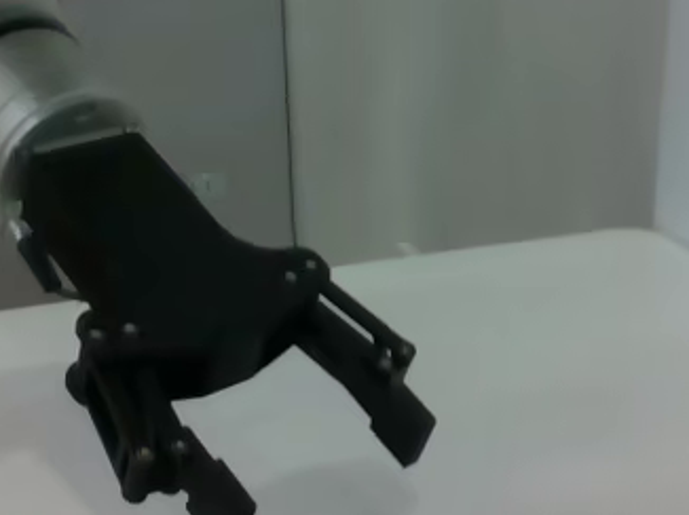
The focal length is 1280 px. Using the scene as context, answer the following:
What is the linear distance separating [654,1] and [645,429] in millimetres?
568

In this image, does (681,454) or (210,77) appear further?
(210,77)

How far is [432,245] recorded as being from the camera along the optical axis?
5.099ft

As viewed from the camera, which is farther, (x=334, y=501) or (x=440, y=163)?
(x=440, y=163)

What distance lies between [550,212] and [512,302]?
22.23 inches

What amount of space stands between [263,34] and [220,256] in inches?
60.64

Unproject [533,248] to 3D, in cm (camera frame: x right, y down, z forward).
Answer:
(11.9, -0.6, 80.9)

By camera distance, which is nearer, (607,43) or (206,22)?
(607,43)

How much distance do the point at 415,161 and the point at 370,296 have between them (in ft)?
2.725

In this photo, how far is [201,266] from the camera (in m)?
0.399

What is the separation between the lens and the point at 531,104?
1.280 m

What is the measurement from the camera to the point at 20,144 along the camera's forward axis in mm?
412

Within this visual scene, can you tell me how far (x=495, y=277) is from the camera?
0.767 m

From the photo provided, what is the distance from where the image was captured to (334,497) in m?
0.541

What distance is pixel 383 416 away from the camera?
417mm

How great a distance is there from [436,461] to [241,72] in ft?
4.608

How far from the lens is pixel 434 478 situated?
1.818ft

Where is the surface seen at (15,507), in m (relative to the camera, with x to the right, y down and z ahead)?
(-0.135, 0.103, 0.534)

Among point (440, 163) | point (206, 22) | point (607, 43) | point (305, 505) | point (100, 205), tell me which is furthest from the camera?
point (206, 22)

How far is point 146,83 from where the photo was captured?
6.106 ft

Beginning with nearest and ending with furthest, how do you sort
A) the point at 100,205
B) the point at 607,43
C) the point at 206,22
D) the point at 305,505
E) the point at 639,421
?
the point at 100,205
the point at 305,505
the point at 639,421
the point at 607,43
the point at 206,22

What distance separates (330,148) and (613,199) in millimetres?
708

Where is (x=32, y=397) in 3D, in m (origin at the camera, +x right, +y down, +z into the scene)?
(-0.151, 0.068, 0.622)
